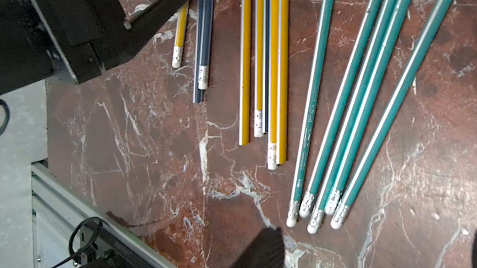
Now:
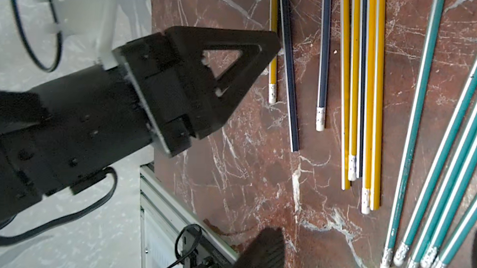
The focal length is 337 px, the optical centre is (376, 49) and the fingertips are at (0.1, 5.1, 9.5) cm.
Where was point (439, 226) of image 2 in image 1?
[341, 168]
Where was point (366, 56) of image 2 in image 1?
[271, 4]
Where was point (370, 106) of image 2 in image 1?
[274, 56]
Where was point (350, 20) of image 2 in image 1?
out of view
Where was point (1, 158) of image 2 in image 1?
out of view
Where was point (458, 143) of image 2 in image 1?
[357, 81]
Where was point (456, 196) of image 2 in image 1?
[356, 134]
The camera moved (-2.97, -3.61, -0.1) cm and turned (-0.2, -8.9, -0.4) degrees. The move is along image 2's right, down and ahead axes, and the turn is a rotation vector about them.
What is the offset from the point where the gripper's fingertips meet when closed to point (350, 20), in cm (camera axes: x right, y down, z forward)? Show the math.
Match in image 1: out of view, so can't triangulate
Depth ≈ 26.4 cm
Right of the camera = (x − centre x) × depth / focal length = (350 − 376) × 26.4 / 337 = -2.0 cm
Down from the camera = (y − centre y) × depth / focal length = (20 − 49) × 26.4 / 337 = -2.3 cm
From the fingertips = (right, down, depth) − fingertips = (-2.0, -2.3, 26.4) − (0.1, 5.1, 9.5) = (-2.1, -7.4, 16.9) cm
Between the fingers? no
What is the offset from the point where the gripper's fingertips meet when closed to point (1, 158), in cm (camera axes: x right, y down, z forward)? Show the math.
Match in image 1: out of view, so can't triangulate
Depth ≈ 16.4 cm
Right of the camera ≈ -18.3 cm
Down from the camera ≈ 4.9 cm
From the fingertips = (right, down, depth) − fingertips = (-18.3, 4.9, 16.4) − (0.1, 5.1, 9.5) = (-18.4, -0.2, 6.9) cm
Between the fingers? no
